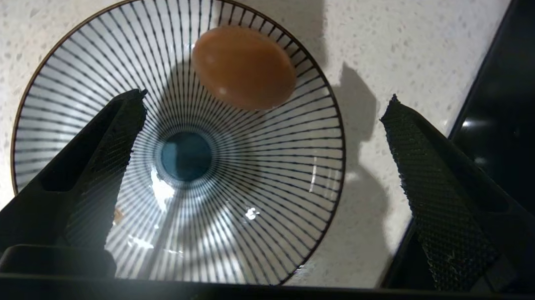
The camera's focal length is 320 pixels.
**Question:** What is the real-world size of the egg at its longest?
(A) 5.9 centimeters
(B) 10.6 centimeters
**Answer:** (A)

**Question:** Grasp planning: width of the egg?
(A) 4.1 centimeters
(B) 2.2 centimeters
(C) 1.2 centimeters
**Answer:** (A)

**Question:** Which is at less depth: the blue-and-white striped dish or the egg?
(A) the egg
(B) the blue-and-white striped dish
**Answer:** (A)

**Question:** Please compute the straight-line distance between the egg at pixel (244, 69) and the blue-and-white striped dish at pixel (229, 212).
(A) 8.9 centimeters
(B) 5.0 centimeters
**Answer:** (A)

